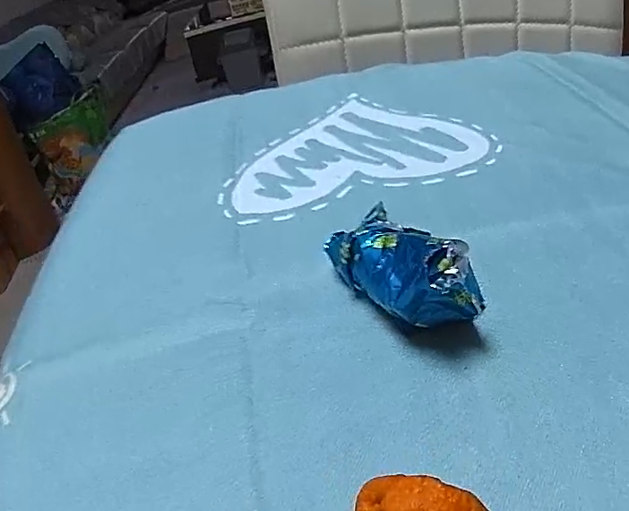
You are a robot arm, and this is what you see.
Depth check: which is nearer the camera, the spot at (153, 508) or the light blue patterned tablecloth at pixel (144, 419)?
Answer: Looks like the spot at (153, 508).
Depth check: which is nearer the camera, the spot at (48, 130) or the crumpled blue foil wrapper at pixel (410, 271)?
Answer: Looks like the crumpled blue foil wrapper at pixel (410, 271).
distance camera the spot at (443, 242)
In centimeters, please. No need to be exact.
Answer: Somewhere near 18 cm.
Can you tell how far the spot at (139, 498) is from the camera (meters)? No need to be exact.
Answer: Depth: 0.17 m.
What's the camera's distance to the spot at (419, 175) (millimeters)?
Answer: The camera is 304 mm from the spot at (419, 175).
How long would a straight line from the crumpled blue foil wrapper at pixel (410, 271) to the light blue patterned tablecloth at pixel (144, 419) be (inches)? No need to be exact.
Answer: ~5 in
